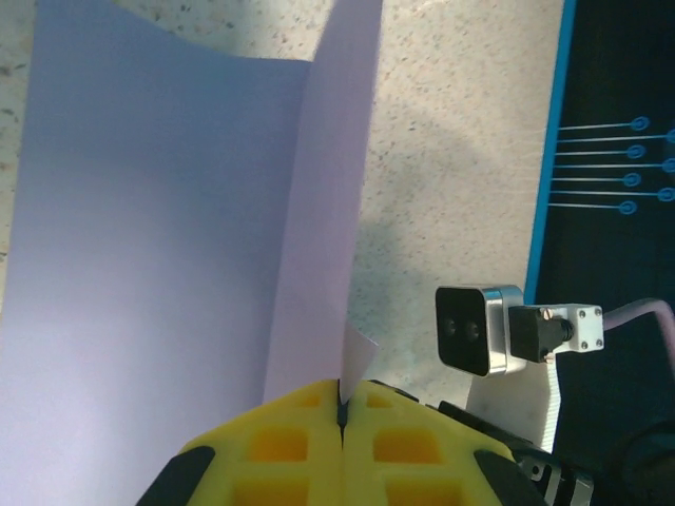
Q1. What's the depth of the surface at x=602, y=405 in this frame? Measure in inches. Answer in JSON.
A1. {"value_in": 20.9}

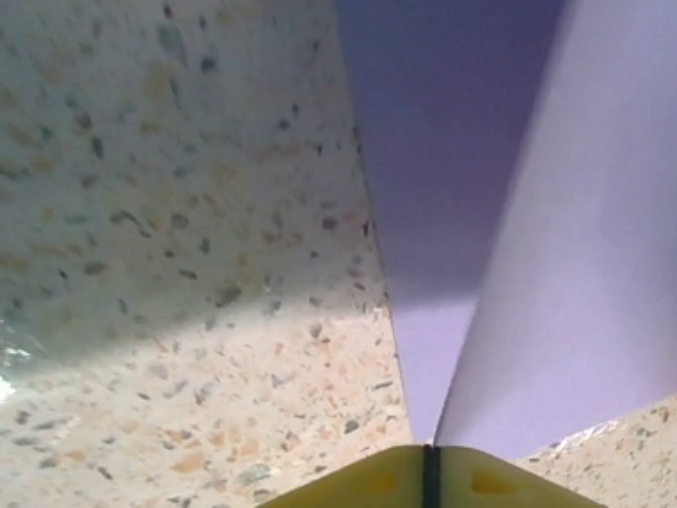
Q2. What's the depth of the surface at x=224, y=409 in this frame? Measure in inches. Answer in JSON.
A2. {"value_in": 5.0}

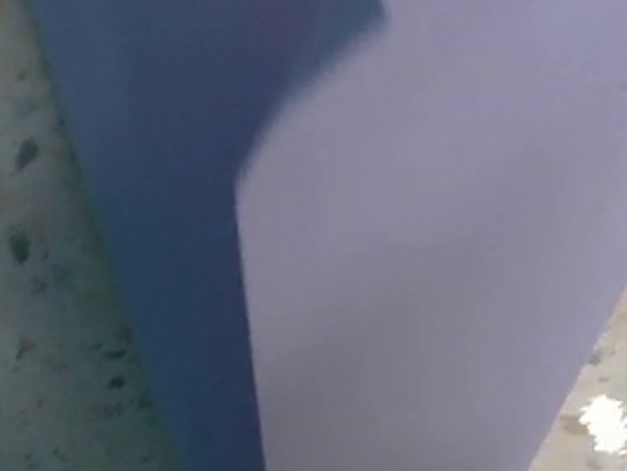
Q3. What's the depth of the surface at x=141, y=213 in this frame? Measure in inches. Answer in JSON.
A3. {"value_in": 3.4}

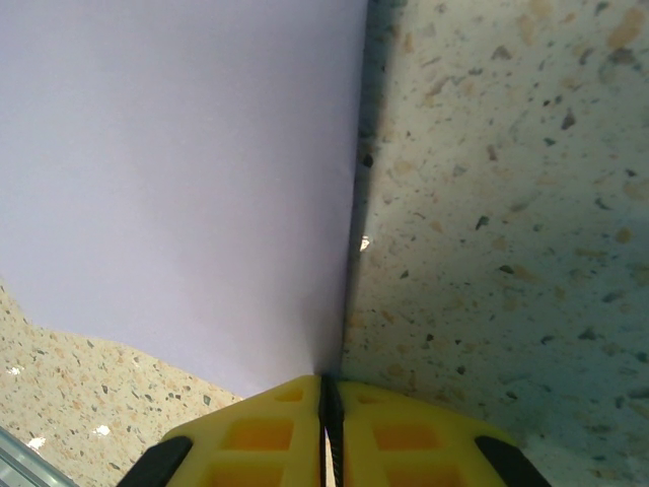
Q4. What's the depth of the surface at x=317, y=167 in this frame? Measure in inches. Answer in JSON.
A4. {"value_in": 2.9}

